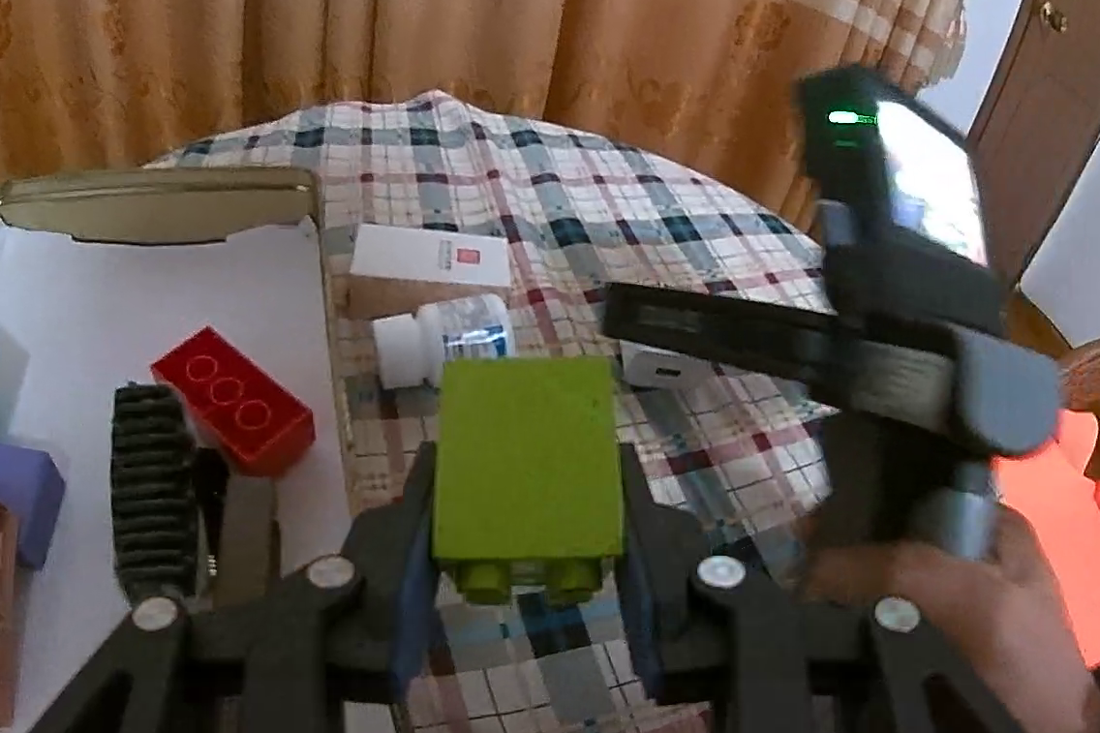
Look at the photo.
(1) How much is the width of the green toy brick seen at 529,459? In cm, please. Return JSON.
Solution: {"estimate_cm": 3.1}
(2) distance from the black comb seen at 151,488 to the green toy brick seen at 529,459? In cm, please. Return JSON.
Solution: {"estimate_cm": 11.8}
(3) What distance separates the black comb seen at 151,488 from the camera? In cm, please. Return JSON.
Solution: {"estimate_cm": 13.9}
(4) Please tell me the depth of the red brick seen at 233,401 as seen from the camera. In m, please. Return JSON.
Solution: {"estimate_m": 0.192}
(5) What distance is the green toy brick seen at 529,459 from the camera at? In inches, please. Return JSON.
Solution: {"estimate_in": 3.8}
